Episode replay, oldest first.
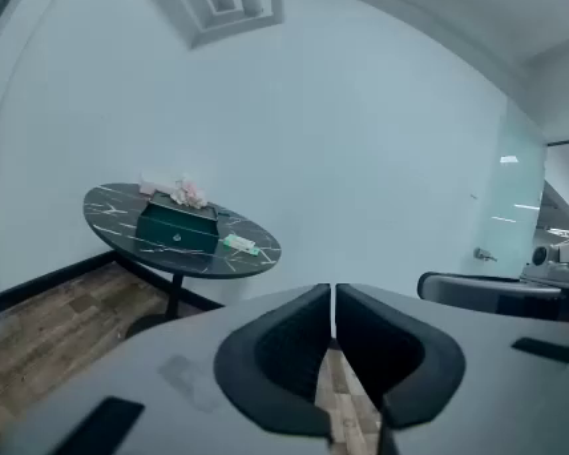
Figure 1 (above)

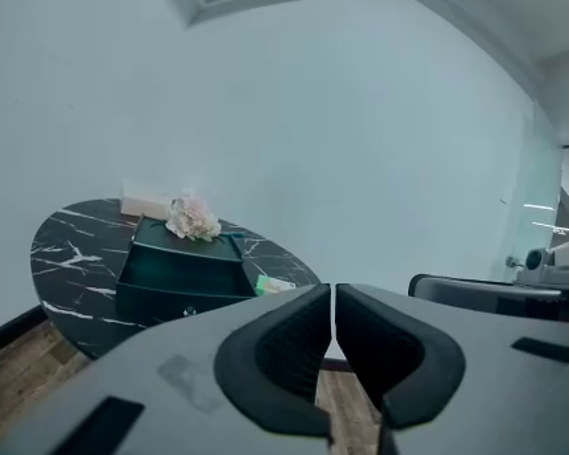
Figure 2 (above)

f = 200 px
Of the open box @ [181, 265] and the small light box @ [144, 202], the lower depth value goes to the open box.
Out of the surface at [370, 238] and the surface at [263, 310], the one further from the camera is the surface at [370, 238].
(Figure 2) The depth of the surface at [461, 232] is 37.7 inches.
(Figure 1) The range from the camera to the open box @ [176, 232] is 22.1 inches.
